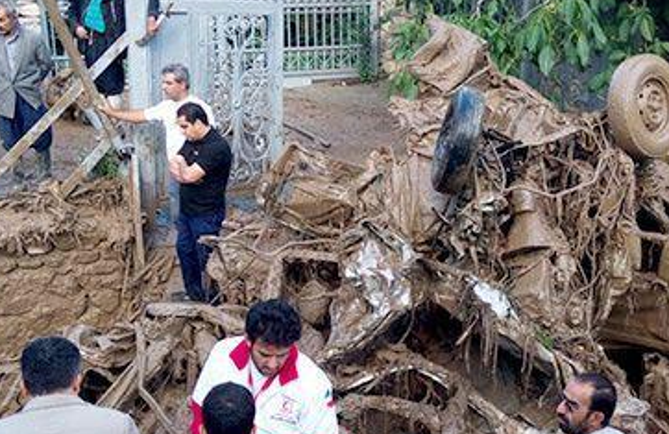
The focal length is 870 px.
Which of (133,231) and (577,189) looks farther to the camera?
(133,231)

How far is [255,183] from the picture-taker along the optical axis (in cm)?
857

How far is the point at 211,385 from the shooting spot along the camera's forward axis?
3374mm

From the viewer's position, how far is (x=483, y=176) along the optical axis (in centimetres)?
541

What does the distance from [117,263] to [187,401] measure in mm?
3186

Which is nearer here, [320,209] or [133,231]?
[320,209]

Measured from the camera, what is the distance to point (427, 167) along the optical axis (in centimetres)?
558

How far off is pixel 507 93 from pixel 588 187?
0.85 m

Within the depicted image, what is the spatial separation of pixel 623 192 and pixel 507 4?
2928 mm

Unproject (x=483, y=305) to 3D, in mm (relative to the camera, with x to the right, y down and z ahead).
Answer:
(823, 490, 4784)

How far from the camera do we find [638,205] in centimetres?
628

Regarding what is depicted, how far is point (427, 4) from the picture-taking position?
9089 mm

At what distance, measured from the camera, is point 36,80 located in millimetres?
7833

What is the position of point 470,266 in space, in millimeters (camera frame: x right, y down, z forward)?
(833, 306, 5305)

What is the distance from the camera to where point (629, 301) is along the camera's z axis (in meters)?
6.11

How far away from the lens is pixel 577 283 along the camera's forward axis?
553cm

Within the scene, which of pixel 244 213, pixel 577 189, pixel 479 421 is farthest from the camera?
pixel 244 213

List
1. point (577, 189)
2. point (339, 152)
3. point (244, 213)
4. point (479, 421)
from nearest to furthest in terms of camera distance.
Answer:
point (479, 421) < point (577, 189) < point (244, 213) < point (339, 152)

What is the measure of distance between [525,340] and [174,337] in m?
1.92

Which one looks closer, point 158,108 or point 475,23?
point 158,108

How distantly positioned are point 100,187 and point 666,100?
15.2 feet

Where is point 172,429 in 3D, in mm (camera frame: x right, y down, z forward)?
(-782, 1029, 4215)

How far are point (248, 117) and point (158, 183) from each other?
1.30 metres
